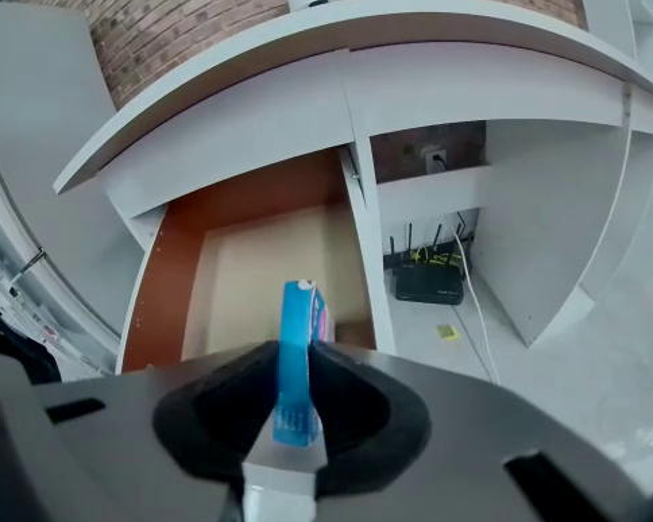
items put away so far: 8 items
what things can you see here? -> a desk, drawer, small box, router, cables, brick wall
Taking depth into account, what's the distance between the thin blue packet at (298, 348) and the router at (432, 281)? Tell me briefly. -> Around 31.1 inches.
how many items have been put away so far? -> 8 items
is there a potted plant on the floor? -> no, there's no potted plant on the floor.
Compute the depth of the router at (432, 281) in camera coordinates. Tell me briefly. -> Approximately 30.3 inches.
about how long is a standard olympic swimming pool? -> 50 metres
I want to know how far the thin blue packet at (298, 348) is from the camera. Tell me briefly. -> Its depth is about 4.3 inches.
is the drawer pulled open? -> yes, it's open
